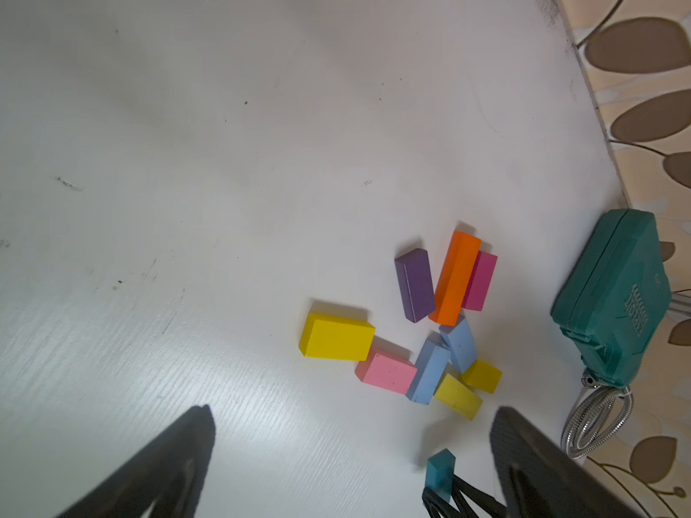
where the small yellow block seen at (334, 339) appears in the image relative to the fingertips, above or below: above
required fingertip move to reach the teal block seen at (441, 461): right: 10.2 centimetres; down: 26.0 centimetres; forward: 13.6 centimetres
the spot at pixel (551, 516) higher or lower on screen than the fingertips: lower
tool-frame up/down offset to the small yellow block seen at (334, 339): down: 7.2 centimetres
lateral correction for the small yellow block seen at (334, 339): left
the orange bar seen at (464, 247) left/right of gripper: right
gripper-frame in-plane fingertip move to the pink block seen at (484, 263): right: 13.8 centimetres; down: 5.4 centimetres
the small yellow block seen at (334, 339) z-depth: 23.4 centimetres
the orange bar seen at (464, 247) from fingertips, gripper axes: right: 11.0 centimetres; down: 3.2 centimetres; forward: 19.7 centimetres
